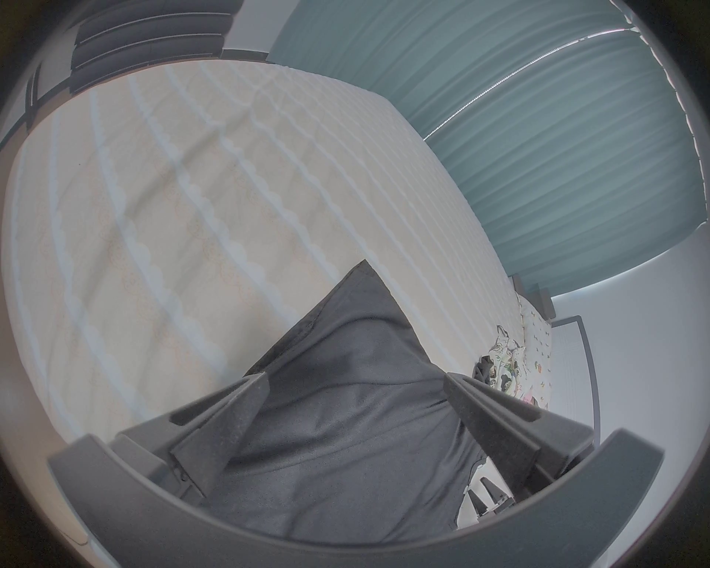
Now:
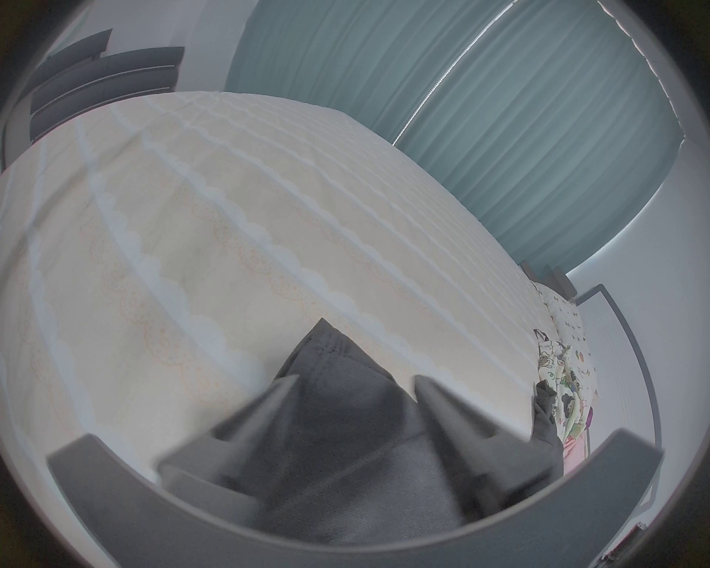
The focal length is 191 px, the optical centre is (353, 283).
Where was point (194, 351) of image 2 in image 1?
[314, 258]
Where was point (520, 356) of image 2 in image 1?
[474, 332]
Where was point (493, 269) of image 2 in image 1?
[475, 269]
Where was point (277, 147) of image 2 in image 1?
[341, 145]
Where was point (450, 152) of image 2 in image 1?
[474, 159]
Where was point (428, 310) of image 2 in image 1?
[414, 274]
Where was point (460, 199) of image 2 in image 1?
[471, 203]
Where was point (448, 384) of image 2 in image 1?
[417, 315]
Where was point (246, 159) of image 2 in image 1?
[325, 154]
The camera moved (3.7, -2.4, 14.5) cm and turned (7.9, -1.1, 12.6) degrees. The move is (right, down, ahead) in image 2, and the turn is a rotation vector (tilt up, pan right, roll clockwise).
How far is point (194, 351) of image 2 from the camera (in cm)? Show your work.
Same point in image 1: (314, 258)
Lens distortion: too large to triangulate
Depth by eye ~ 7.8 cm
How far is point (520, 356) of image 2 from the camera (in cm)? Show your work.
Same point in image 1: (474, 332)
Lens distortion: too large to triangulate
Depth by eye ~ 27.9 cm
